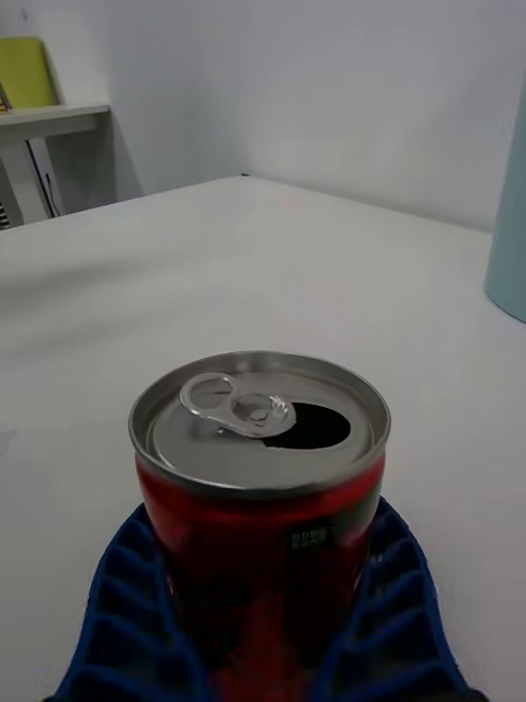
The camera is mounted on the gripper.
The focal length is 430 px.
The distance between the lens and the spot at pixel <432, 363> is 27.0 cm.
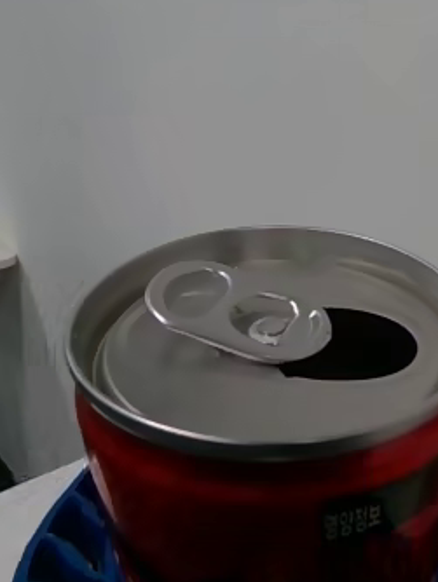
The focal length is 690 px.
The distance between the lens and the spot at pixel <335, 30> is 51.0 cm.
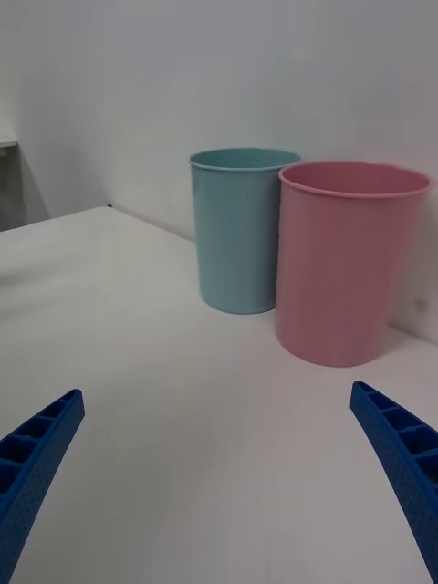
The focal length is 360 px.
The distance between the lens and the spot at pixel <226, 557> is 27.5 cm.
